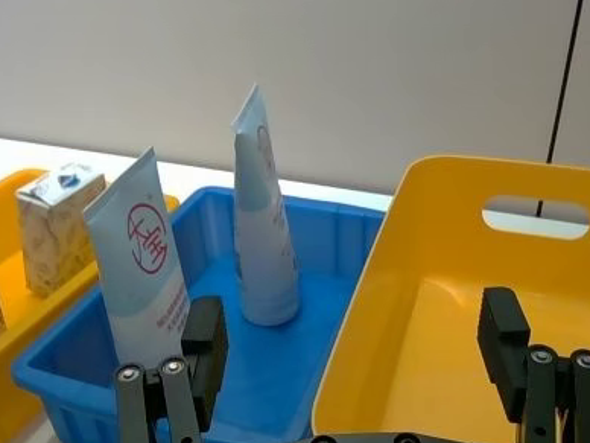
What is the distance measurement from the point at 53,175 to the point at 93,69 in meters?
0.27

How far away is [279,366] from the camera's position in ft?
1.33

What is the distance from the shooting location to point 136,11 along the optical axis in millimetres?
614

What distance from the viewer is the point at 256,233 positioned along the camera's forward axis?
15.58 inches

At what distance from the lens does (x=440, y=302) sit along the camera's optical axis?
0.44 m

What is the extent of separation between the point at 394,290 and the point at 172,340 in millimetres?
149

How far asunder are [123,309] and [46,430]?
0.13 m

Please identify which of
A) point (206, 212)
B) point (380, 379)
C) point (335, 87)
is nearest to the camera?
point (380, 379)

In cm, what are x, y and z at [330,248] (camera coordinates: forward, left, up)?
(48.0, -2.9, -2.2)

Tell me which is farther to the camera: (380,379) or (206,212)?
(206,212)

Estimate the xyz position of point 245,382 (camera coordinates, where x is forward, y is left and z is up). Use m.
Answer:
(0.395, 0.032, -0.107)

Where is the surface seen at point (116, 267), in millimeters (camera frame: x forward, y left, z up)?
(297, 87, -22)

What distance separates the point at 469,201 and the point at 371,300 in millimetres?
132

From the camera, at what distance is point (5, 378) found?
0.35 metres

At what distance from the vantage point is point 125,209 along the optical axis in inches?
11.77

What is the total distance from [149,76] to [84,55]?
0.08 m

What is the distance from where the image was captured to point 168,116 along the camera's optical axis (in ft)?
2.19

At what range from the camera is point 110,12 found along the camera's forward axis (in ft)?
2.06

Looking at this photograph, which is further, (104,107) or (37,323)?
(104,107)

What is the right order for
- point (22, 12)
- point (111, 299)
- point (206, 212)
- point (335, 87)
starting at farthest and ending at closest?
point (22, 12), point (335, 87), point (206, 212), point (111, 299)

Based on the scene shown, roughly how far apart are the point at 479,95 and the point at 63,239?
14.02 inches

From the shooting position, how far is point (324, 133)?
599 mm

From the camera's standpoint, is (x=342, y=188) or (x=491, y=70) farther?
(x=342, y=188)
